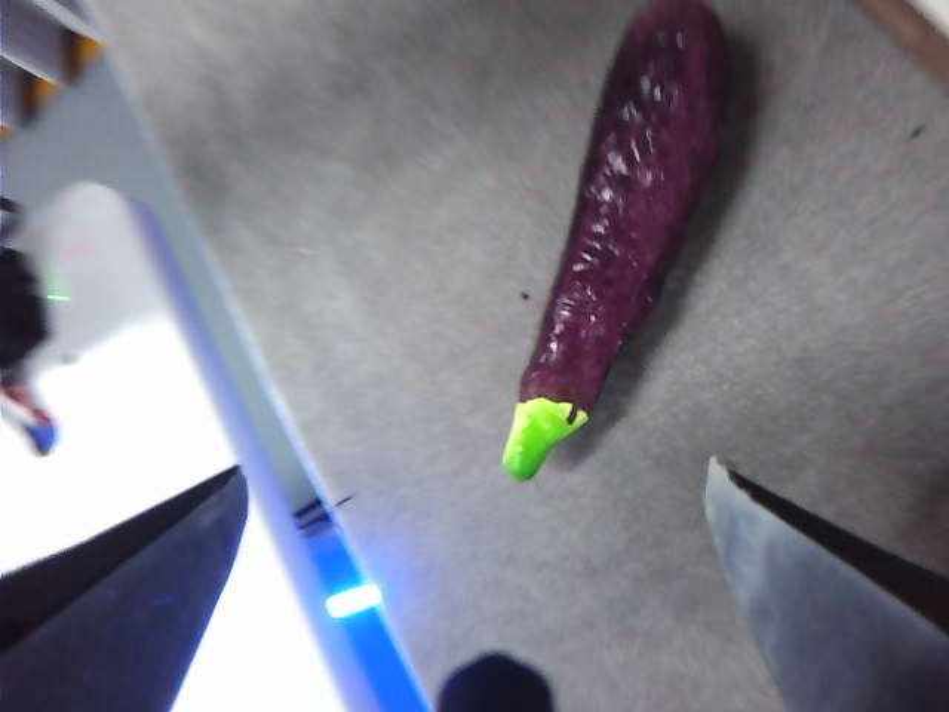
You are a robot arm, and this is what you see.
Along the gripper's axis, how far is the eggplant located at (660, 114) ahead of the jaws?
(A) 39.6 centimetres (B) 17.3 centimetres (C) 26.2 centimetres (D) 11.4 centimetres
D
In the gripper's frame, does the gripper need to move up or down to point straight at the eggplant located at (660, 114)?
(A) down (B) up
B
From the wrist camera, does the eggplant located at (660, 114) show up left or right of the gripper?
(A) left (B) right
B
